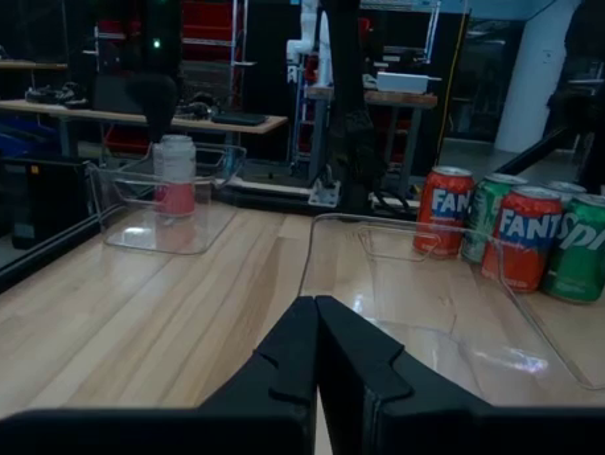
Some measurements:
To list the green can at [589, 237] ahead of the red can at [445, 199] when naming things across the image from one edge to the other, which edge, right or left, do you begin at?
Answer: right
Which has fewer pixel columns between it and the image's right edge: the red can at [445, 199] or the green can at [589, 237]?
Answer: the green can
